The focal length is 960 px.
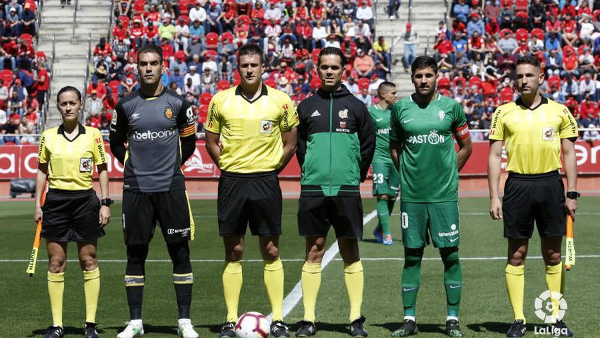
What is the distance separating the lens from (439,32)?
32594mm

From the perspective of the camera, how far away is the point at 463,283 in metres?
11.1

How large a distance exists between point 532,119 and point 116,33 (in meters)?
28.1

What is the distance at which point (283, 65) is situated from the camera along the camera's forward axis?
31.5 meters

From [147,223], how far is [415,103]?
2.55 meters

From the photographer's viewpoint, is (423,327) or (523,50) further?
(523,50)

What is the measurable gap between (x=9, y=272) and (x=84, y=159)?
4668 mm

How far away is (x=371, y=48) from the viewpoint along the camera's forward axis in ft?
107

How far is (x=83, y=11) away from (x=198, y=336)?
3062 cm

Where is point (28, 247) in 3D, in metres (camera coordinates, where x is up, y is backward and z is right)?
(-1.25, -15.25, -4.32)

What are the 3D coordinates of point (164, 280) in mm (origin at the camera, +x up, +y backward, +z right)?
(-1338, -11539, -1629)

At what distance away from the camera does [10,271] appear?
41.0 ft

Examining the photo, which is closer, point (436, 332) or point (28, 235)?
point (436, 332)

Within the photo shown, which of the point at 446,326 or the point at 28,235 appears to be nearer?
the point at 446,326

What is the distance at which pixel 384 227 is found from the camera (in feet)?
48.9

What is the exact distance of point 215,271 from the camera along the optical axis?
40.2ft

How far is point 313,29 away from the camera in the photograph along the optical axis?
32844 mm

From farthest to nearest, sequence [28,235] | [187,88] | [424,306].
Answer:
[187,88]
[28,235]
[424,306]

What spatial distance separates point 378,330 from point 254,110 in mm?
2184

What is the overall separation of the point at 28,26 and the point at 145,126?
28851mm

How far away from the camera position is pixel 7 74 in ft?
106

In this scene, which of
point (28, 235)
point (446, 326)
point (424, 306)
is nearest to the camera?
point (446, 326)

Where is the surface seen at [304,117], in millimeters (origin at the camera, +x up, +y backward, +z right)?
(454, -8391, 39)
